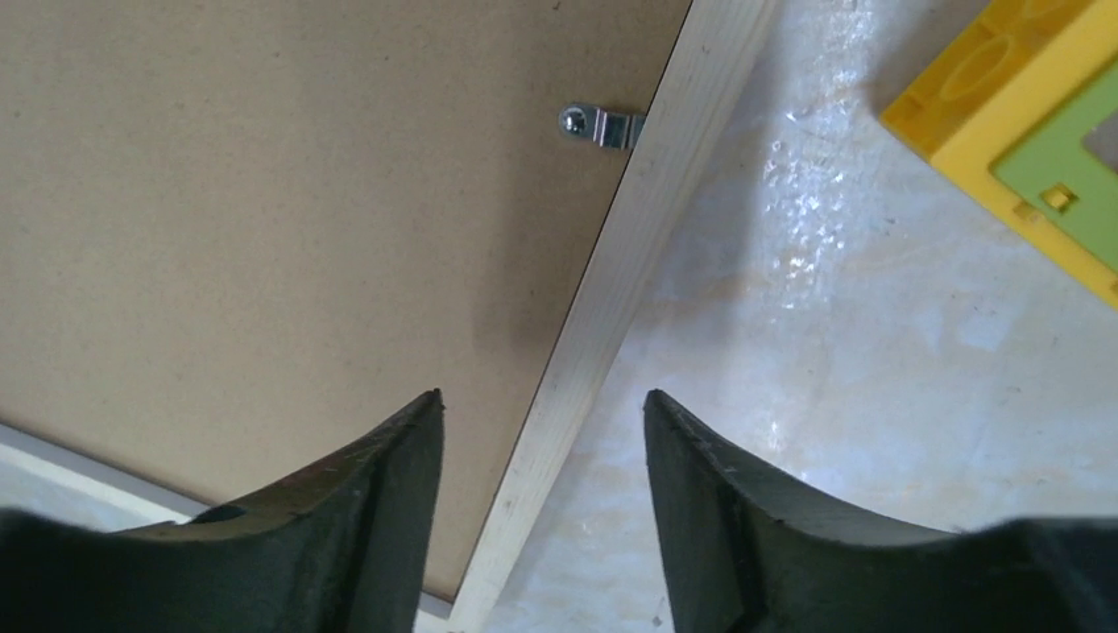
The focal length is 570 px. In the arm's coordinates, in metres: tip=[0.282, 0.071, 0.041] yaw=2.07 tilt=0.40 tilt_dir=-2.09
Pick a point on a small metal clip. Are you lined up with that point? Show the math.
Small metal clip: at (611, 128)
Going straight down, the gripper lands at: (558, 363)
Offset right in the image ≈ 0.012 m
Offset up in the image ≈ 0.065 m
Image right, in the arm's axes = (cos(yaw), sin(yaw)) = (cos(2.07), sin(2.07)) = (-0.479, 0.878)
Image up, in the arm's axes = (-sin(yaw), cos(yaw)) = (-0.878, -0.479)
Move = offset right * image right + offset up * image up = 0.012 * (-0.479, 0.878) + 0.065 * (-0.878, -0.479) = (-0.063, -0.021) m
Target = tip + move = (0.282, 0.071) + (-0.063, -0.021) = (0.219, 0.050) m
Distance to move = sqrt((-0.063)^2 + (-0.021)^2) = 0.066 m
Lined up (within 0.02 m)? 0.066 >= 0.02, so no
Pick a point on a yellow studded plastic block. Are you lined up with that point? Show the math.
Yellow studded plastic block: at (1038, 45)
Going straight down, the gripper lands at: (558, 363)
Offset right in the image ≈ 0.081 m
Offset up in the image ≈ 0.087 m
Image right, in the arm's axes = (cos(yaw), sin(yaw)) = (cos(2.07), sin(2.07)) = (-0.479, 0.878)
Image up, in the arm's axes = (-sin(yaw), cos(yaw)) = (-0.878, -0.479)
Move = offset right * image right + offset up * image up = 0.081 * (-0.479, 0.878) + 0.087 * (-0.878, -0.479) = (-0.115, 0.029) m
Target = tip + move = (0.282, 0.071) + (-0.115, 0.029) = (0.167, 0.100) m
Distance to move = sqrt((-0.115)^2 + 0.029^2) = 0.119 m
Lined up (within 0.02 m)? 0.119 >= 0.02, so no
